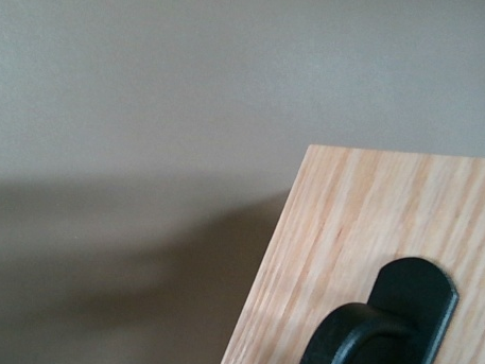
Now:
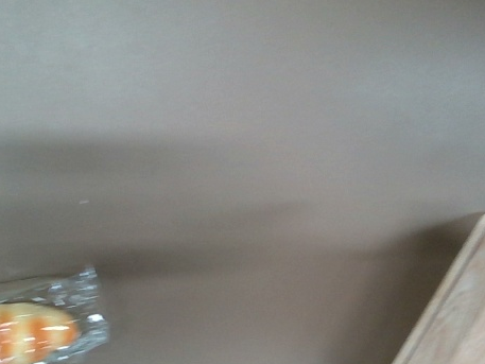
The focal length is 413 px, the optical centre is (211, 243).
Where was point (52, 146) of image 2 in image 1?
out of view
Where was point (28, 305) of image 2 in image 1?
out of view
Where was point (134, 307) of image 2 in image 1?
out of view
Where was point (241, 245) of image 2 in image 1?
out of view
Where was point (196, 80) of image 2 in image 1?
out of view
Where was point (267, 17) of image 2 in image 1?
out of view
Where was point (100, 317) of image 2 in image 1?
out of view
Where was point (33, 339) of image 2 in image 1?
out of view
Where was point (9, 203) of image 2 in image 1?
out of view
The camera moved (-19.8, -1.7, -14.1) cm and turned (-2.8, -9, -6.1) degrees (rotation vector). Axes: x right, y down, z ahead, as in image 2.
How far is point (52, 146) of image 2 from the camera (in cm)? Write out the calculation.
Same point in image 1: out of view, so can't triangulate
Depth ~ 35.9 cm
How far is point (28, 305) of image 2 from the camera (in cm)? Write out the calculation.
Same point in image 1: out of view, so can't triangulate
Depth ~ 39.4 cm
